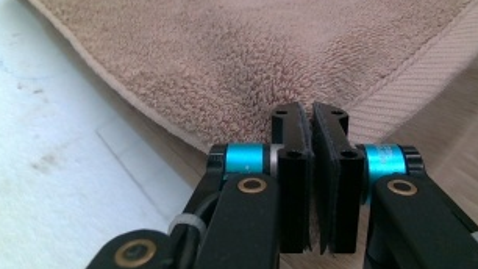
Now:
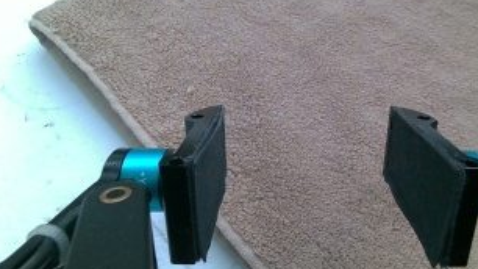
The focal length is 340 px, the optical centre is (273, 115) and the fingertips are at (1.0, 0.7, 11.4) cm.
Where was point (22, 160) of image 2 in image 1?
[15, 120]
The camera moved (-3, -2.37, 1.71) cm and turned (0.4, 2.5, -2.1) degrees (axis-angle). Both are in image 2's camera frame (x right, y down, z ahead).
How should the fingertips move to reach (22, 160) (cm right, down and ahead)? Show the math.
Same point in image 1: (15, 120)
Lens distortion: small
With the camera's turn undone = (15, 120) rotated by (-0.4, -2.5, 2.1) degrees = (-9, 113)
Disparity in y = 113 - 160 = -47 px
Pixels from centre = 113 - 115 = -2 px
Depth = (focal length * move down - pixels from centre * move ahead) / disparity = (340 * (-2.37) - (-2) * 1.71) / (-47) = (-805.8 - (-3.42)) / (-47) = -802.38 / (-47) = 17.1 cm
Right of the camera ~ -12.8 cm
Down from the camera ~ 2.3 cm
From the fingertips = (right, down, depth) - fingertips = (-12.8, 2.3, 17.1) - (1.0, 0.7, 11.4) = (-13.8, 1.6, 5.7) cm
Between the fingers? no
